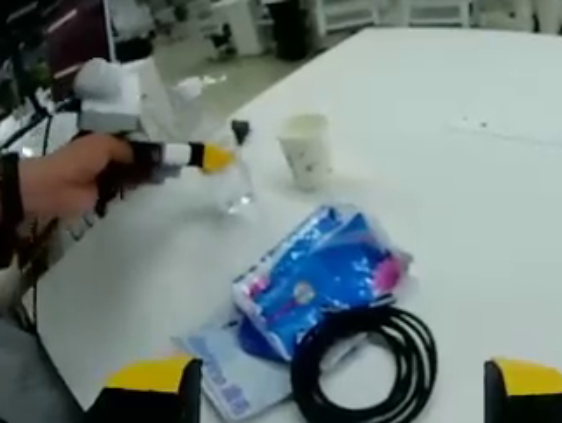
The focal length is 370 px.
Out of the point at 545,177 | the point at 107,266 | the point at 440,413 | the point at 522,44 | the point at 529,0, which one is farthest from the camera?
the point at 529,0

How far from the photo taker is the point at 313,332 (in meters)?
0.282

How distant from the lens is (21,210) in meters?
0.264

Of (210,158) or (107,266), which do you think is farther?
(107,266)

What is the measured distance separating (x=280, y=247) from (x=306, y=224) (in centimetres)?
3.5

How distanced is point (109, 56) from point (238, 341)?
1.682 ft

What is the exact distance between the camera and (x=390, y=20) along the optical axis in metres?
2.876

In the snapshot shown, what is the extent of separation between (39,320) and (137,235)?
0.206m

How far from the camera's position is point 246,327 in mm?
329

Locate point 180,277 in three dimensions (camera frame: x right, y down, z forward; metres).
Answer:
(-0.121, 0.078, 0.426)

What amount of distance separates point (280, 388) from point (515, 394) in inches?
9.14

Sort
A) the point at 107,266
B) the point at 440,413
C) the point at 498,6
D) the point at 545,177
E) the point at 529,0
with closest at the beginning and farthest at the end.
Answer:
the point at 440,413, the point at 545,177, the point at 107,266, the point at 529,0, the point at 498,6

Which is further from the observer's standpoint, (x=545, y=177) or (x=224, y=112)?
(x=224, y=112)

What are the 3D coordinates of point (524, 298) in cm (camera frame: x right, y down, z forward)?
(20.9, 8.0, 26.6)

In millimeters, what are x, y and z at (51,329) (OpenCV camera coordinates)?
(-318, 162, 415)

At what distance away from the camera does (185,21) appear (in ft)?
15.104

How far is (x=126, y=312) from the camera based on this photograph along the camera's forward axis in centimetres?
40.6

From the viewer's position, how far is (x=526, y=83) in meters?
0.553

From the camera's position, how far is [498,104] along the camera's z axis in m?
0.519

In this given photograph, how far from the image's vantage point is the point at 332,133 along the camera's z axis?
58.8 cm

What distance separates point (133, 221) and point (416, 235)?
0.422 metres

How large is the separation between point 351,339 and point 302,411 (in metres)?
0.074

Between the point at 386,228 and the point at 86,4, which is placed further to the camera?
the point at 86,4
